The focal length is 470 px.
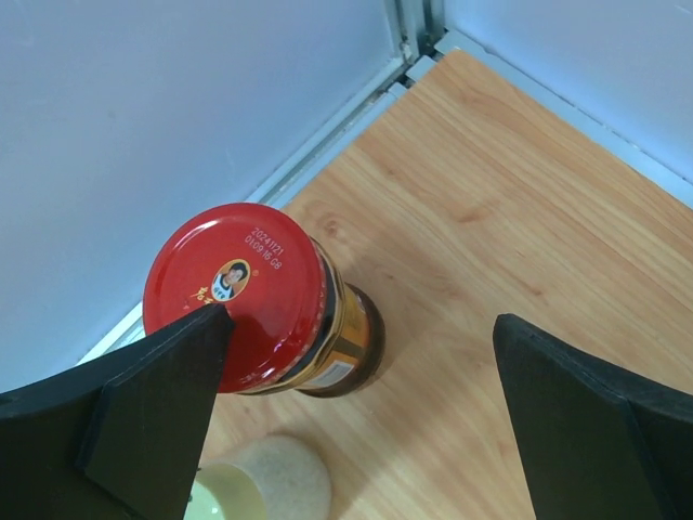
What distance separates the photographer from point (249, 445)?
10.30 inches

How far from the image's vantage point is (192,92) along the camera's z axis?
280 mm

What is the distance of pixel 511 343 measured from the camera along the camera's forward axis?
131 millimetres

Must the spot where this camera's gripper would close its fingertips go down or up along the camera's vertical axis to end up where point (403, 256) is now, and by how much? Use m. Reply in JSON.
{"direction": "up", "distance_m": 0.022}

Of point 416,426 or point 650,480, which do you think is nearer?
point 650,480

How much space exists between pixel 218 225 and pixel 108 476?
0.09m

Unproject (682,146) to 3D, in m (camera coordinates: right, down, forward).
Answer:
(0.195, -0.066, 0.263)

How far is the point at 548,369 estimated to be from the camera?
4.12 inches

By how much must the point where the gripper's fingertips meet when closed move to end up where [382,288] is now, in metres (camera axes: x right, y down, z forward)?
(0.018, -0.003, 0.136)

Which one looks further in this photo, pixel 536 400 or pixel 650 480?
pixel 536 400

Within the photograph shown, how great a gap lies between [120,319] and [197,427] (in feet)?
0.95

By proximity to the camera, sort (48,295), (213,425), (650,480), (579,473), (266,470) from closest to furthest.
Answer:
1. (650,480)
2. (579,473)
3. (266,470)
4. (213,425)
5. (48,295)

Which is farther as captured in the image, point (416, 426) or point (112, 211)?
point (112, 211)

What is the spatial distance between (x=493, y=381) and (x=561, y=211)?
0.11 m

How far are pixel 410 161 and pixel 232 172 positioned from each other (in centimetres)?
13.6

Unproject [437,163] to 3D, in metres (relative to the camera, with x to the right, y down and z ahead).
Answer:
(0.059, -0.063, 0.301)

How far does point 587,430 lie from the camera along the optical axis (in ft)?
0.28

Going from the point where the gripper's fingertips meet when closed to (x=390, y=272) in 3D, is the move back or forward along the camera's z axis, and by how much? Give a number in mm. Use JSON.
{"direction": "forward", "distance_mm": 138}

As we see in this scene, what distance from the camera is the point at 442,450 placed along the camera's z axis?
0.822 ft

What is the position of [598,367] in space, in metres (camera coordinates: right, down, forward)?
(0.054, 0.023, 0.097)

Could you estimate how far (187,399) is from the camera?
0.390 ft

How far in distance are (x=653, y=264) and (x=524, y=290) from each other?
7.0 cm

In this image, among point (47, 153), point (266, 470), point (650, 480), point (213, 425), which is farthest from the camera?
point (213, 425)

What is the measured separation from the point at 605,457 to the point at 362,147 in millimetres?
265

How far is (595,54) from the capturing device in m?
0.26

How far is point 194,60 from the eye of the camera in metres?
0.27

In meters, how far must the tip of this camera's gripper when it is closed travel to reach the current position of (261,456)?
0.12
